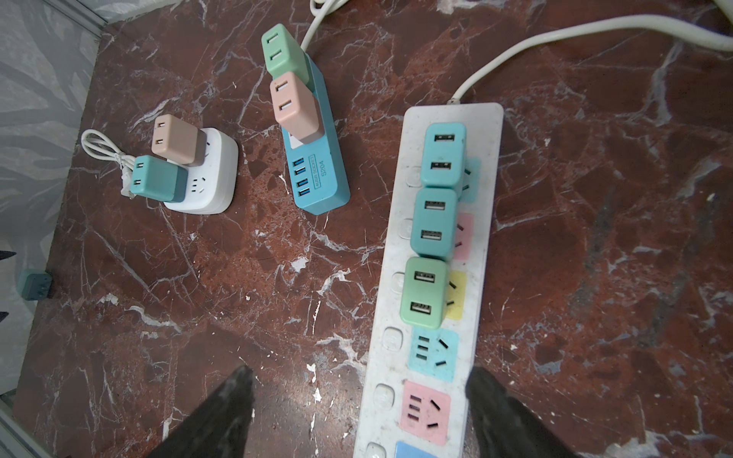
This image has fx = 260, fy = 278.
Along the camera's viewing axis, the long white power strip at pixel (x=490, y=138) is 20.2 cm out.
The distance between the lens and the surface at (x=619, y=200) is 19.2 cm.
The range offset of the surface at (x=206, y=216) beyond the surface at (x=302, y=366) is 7.9 cm.
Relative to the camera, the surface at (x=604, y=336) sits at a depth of 18.5 cm.
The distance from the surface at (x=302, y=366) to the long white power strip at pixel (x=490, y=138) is 26.4 cm.
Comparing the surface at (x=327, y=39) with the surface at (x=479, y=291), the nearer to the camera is the surface at (x=479, y=291).
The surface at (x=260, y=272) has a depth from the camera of 30.3 cm.
